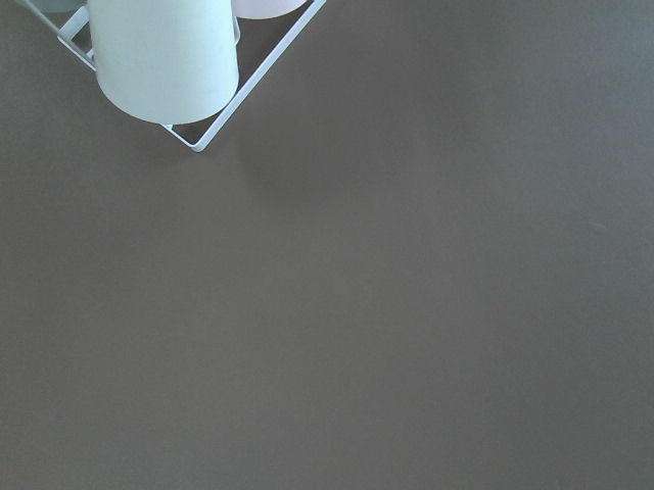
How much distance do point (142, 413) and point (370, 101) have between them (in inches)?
10.91

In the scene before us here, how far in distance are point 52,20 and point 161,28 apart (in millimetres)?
204

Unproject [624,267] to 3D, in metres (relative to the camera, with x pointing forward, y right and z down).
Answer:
(0.339, 0.213, 0.014)

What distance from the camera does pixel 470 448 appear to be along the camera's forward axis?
0.333 meters

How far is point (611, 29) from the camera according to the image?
0.348 m

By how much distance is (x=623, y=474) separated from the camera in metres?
0.331

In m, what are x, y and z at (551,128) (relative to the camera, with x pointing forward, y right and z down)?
(0.344, 0.162, -0.087)

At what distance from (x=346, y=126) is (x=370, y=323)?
0.471ft

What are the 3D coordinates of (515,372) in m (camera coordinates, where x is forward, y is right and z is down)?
(0.336, 0.133, 0.088)

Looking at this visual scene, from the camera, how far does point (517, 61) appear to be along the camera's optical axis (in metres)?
0.347

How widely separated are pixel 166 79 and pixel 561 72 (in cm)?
28.6

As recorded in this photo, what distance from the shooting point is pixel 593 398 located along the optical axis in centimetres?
33.4

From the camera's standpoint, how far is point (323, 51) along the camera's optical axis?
348mm

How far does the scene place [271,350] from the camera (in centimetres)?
33.8

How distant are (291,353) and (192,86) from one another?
19.9cm

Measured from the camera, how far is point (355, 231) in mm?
342

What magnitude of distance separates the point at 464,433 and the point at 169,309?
227 mm

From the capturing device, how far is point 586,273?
0.339m
